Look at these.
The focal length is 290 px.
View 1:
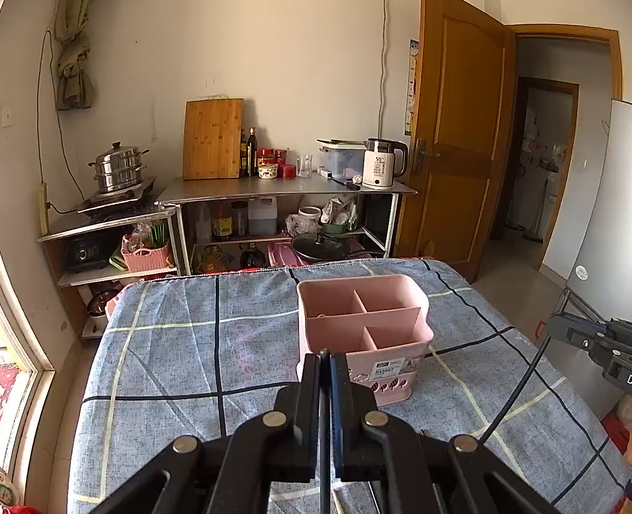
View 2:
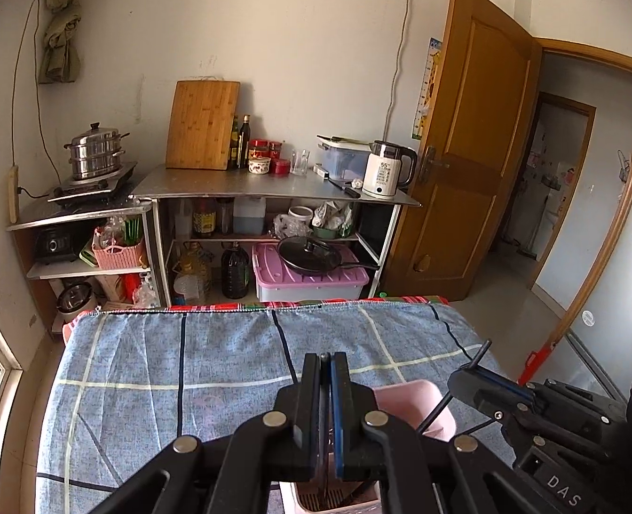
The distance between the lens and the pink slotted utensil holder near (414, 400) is 0.25 meters.
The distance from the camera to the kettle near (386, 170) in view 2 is 1.14 meters.
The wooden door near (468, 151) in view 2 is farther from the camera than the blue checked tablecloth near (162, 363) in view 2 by 0.94 meters.
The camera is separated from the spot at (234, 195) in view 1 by 1.14 meters.
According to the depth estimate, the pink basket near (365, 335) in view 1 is 0.32 meters from the camera.
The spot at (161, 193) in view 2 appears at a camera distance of 0.93 meters.
